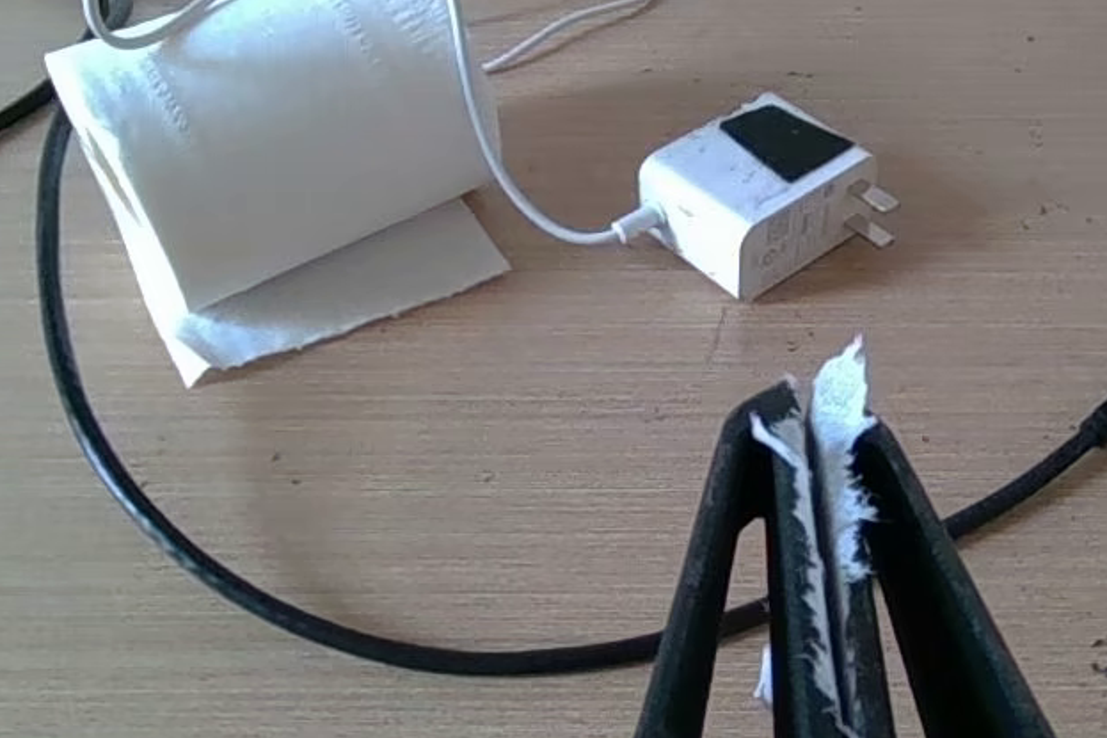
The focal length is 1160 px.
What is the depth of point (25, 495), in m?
0.303
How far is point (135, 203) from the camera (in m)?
0.289
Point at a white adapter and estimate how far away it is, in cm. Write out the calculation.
Position in the image: (761, 191)
Opposite edges: (672, 249), (862, 149)
Apparent size = sqrt((862 - 672)**2 + (249 - 149)**2) = 215 px
Physical size ~ 6.4 cm
Depth = focal length * physical size / apparent size = 1160 * 6.4 / 215 = 34.5 cm
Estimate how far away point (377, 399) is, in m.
0.323
